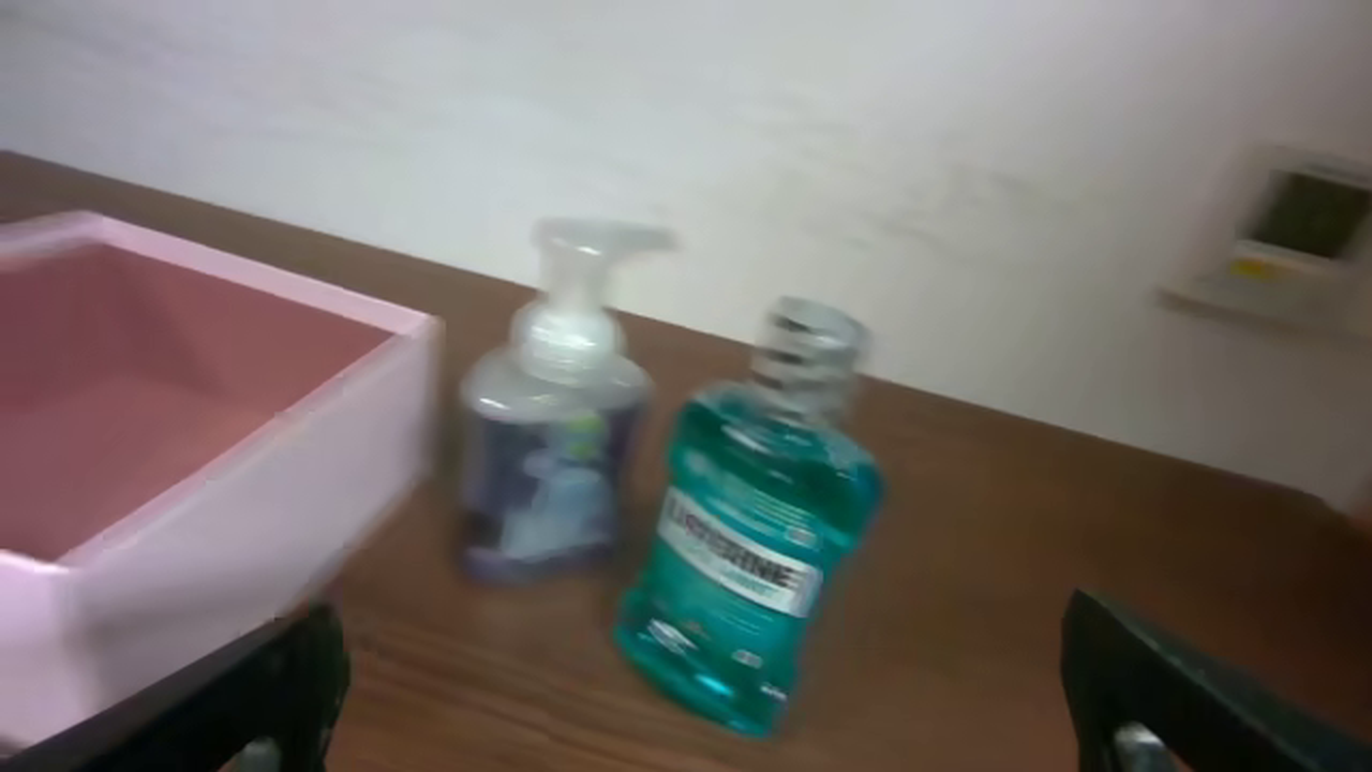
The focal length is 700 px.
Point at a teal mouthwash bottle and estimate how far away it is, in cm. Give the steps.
Pixel: (774, 492)
Edge pixels: (669, 467), (849, 549)
Span in the image = sqrt((849 - 669)^2 + (549 - 467)^2) = 198 px
True span ≈ 6.9 cm
Depth = focal length * true span / span in the image = 700 * 6.9 / 198 = 24.4 cm
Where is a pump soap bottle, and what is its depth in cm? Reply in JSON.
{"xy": [554, 389], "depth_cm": 28.4}
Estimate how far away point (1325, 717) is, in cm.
37.4
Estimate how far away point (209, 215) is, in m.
0.62
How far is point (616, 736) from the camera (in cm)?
27.2
